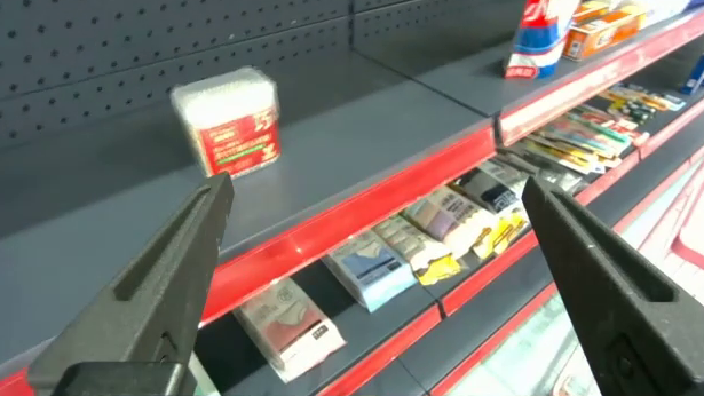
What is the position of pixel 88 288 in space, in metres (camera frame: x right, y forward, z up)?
(-0.222, 0.315, -0.077)

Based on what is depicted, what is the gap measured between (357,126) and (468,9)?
525 millimetres

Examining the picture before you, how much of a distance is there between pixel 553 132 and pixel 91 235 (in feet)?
3.919

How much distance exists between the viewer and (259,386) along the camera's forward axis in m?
0.665

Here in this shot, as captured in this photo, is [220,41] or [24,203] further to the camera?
[220,41]

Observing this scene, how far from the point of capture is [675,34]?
740 mm

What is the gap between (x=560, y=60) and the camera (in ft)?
2.008

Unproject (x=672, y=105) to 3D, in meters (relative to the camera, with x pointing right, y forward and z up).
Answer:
(1.104, 1.317, 0.318)

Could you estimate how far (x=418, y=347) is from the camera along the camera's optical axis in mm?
1106

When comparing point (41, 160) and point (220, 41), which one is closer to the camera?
point (41, 160)

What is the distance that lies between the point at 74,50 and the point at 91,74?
3.0 centimetres

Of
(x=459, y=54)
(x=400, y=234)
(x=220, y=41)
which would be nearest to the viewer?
(x=220, y=41)

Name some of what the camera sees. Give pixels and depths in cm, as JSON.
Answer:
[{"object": "shelf", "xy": [364, 118], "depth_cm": 49.1}]

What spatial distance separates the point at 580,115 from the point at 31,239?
1424 mm

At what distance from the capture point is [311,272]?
831 millimetres

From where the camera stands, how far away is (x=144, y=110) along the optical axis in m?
0.522

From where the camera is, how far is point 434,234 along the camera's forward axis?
2.824 ft

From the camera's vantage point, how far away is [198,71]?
21.62 inches
